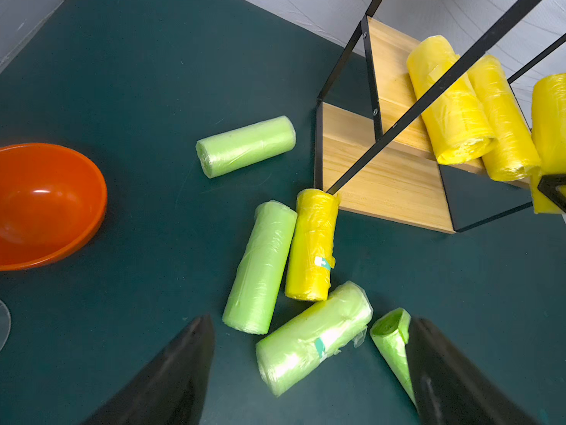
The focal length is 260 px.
**If the outermost yellow roll at column 455, row 120 were nudged slightly to the right from the camera's view, would the outermost yellow roll at column 455, row 120 and the light green roll at column 232, row 150 end up closer together or further apart?
(1) closer together (2) further apart**
2

**Would shifting the gripper slightly rightward, as seen by the camera, bring it nearer to the light green roll at column 232, row 150?
(1) yes (2) no**
2

**If the image were rotated by two quarter turns, would the orange bowl at column 27, row 196 sit on the left or right?
(1) right (2) left**
1

